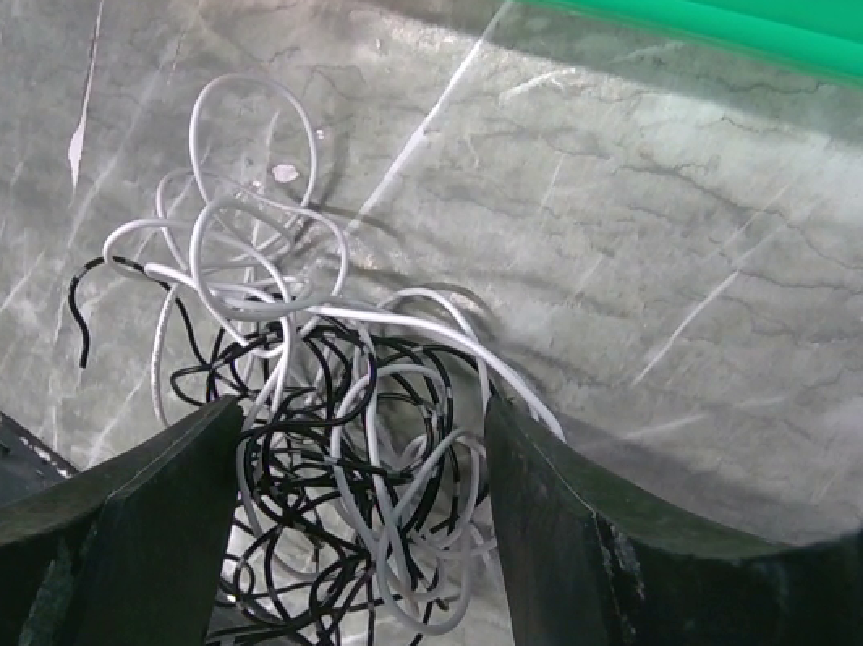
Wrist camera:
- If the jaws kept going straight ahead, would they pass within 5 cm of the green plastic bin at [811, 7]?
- no
